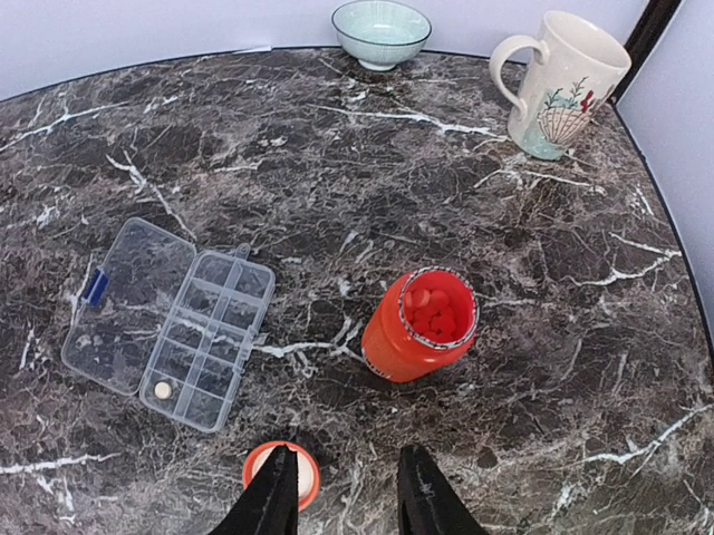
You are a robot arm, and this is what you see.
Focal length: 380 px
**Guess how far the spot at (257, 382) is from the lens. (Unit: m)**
About 0.261 meters

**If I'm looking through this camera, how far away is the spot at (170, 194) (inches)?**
About 12.9 inches

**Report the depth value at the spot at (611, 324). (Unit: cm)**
About 28.6 centimeters

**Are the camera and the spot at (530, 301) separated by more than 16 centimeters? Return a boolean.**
True

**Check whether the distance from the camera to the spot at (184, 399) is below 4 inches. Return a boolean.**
False

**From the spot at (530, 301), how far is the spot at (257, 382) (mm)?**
About 227 millimeters

